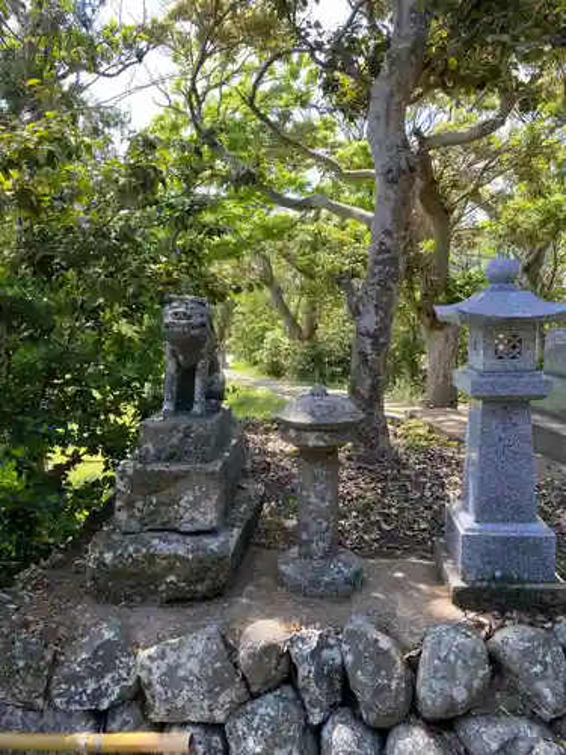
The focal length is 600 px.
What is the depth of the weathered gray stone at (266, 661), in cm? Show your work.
Edges: (261, 619), (261, 693)
Real span ≈ 39.2 cm
Apparent span = 693 - 619 = 74 px
Distance from the camera = focal length · real span / apparent span = 600 · 39.2 / 74 = 317.8 cm
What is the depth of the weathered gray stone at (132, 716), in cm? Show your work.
Edges: (105, 728), (158, 727)
Real span ≈ 28.7 cm
Apparent span = √((158 - 105)² + (728 - 727)²) = 53 px
Distance from the camera = focal length · real span / apparent span = 600 · 28.7 / 53 = 324.9 cm
